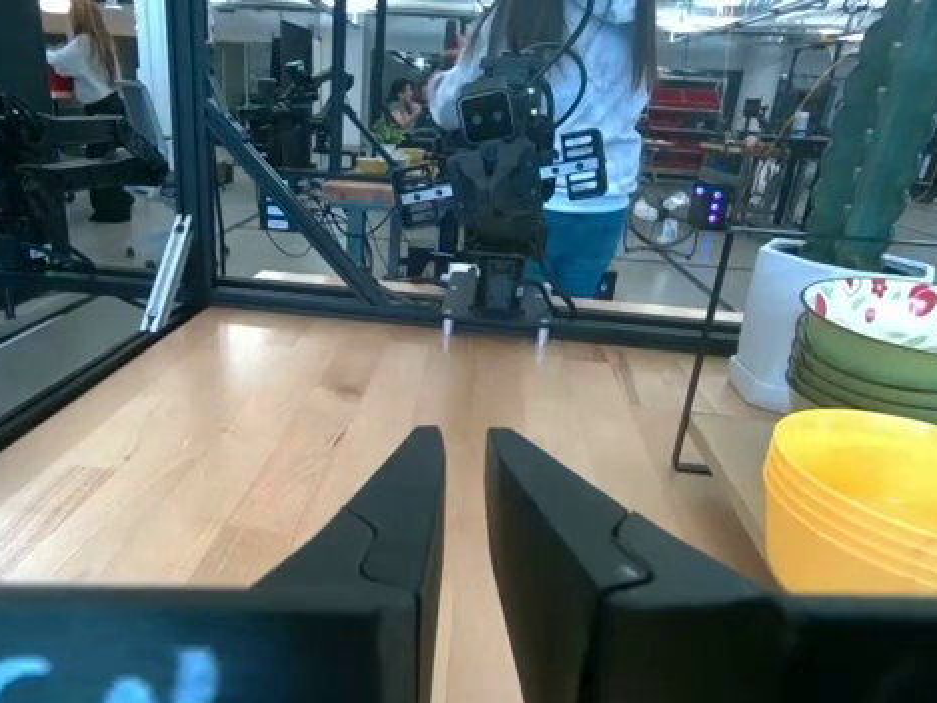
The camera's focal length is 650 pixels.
[INFO] remaining fingertip advance to the plain yellow bowl @ (849, 457) (m): 0.17
[INFO] lateral correction for the plain yellow bowl @ (849, 457) (m): 0.20 right
